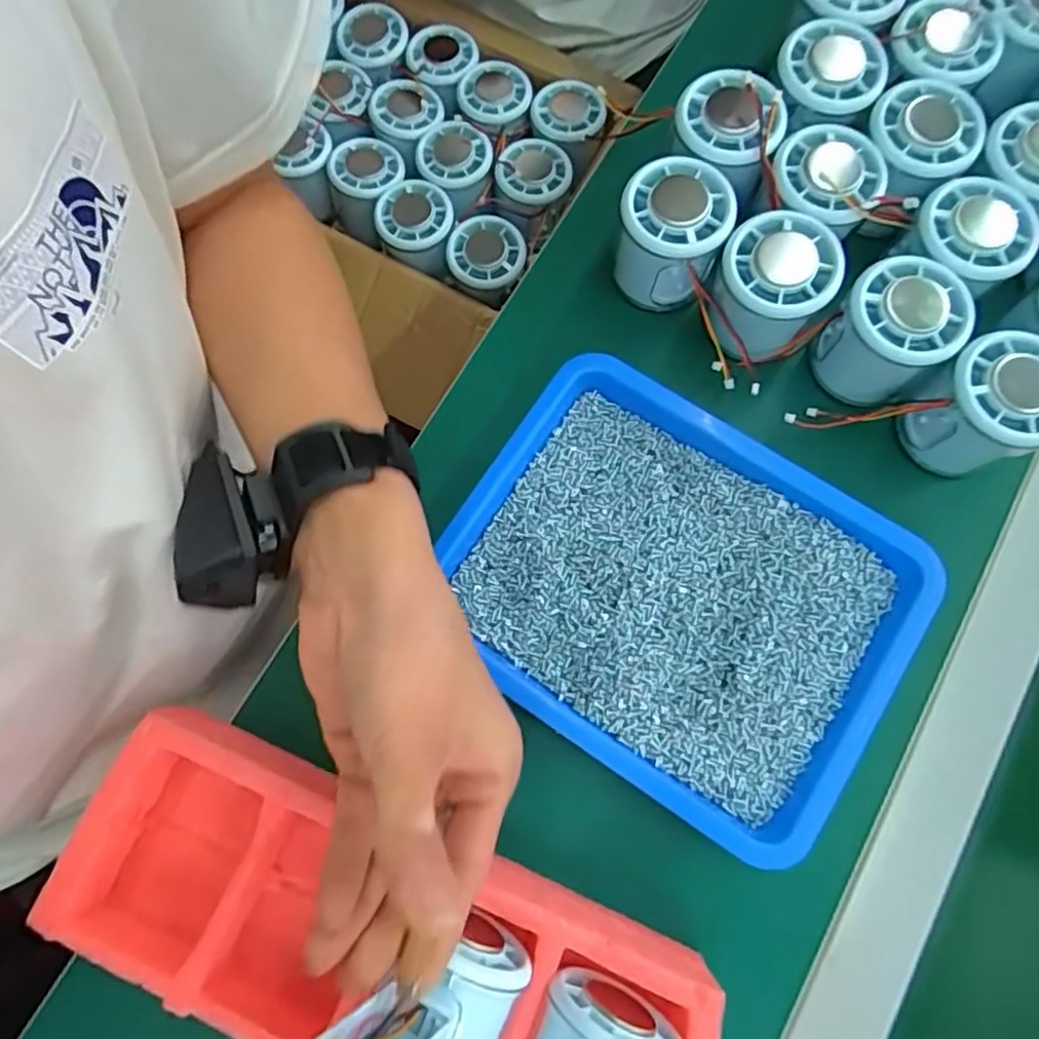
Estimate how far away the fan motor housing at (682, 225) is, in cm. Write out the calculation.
Opposite edges: (671, 155), (671, 310)
Actual span ≈ 8.3 cm
Span in the image = 310 - 155 = 155 px
Focal length ≈ 650 px
Depth = focal length · actual span / span in the image = 650 · 8.3 / 155 = 34.8 cm
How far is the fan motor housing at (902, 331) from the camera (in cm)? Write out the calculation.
Opposite edges: (828, 394), (951, 272)
Actual span ≈ 9.0 cm
Span in the image = √((951 - 828)² + (394 - 272)²) = 173 px
Depth = focal length · actual span / span in the image = 650 · 9.0 / 173 = 33.8 cm
